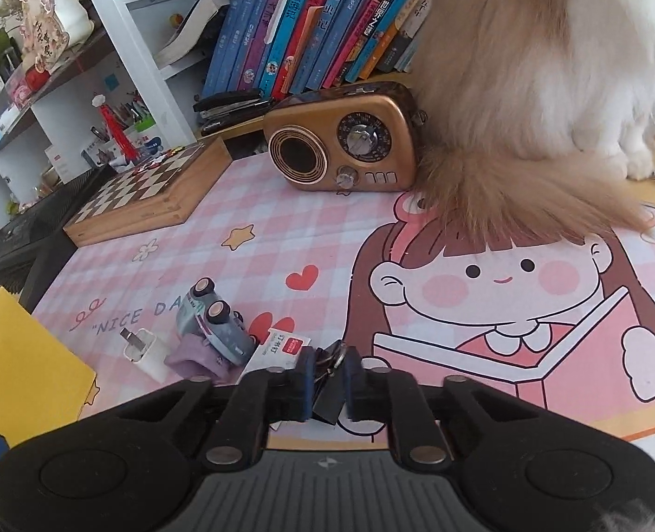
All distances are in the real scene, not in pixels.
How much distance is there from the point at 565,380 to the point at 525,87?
0.605ft

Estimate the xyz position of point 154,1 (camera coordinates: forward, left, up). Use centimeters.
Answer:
(39.4, 28.5, 44.1)

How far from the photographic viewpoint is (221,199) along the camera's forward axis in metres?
0.40

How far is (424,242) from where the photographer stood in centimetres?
24.2

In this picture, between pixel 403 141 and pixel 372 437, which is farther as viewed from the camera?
pixel 403 141

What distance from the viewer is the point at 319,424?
17.0cm

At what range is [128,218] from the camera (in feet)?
1.31

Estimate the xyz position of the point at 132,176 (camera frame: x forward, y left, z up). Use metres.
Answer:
(0.479, 0.311, 0.144)

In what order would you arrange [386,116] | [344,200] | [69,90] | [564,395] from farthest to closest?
1. [69,90]
2. [344,200]
3. [386,116]
4. [564,395]

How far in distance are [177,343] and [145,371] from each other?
39 mm

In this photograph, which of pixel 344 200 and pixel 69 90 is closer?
pixel 344 200

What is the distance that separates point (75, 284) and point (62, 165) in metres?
0.53

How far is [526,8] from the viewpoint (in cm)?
14.9

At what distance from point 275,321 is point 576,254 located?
211 mm

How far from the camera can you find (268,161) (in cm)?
43.1

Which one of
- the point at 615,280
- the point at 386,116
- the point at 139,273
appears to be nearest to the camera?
the point at 615,280

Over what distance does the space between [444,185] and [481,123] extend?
0.191ft

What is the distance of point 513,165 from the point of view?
0.725 feet

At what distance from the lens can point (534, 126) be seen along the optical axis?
0.654 feet

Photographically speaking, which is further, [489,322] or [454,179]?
[454,179]

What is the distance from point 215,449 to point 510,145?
25.4 centimetres

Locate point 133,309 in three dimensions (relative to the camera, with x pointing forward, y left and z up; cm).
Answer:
(29.9, 18.9, -4.2)

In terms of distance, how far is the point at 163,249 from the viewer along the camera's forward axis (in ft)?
1.18
